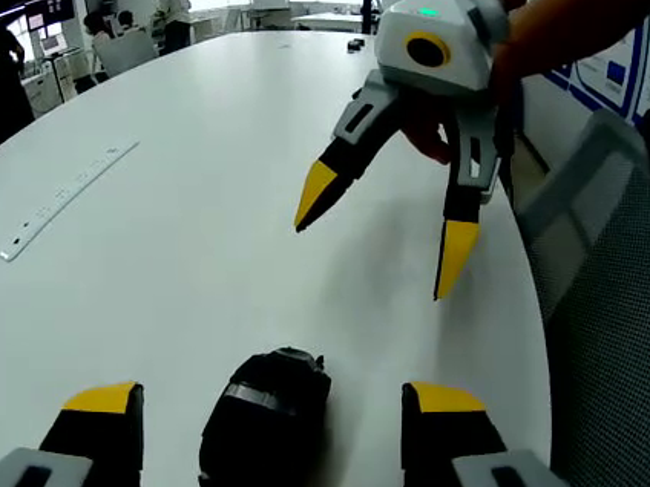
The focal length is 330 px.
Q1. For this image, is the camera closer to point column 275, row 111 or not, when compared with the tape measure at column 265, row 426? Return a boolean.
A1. false

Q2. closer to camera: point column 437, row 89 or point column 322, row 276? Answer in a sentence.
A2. Between point column 437, row 89 and point column 322, row 276, the one more in the foreground is point column 437, row 89.

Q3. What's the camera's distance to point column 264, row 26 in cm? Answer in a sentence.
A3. In camera coordinates, point column 264, row 26 has a depth of 486.9 cm.

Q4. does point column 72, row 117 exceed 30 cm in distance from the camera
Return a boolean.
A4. true

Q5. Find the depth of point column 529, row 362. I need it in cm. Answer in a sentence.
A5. Along the camera's viewing axis, point column 529, row 362 is 21.4 cm out.

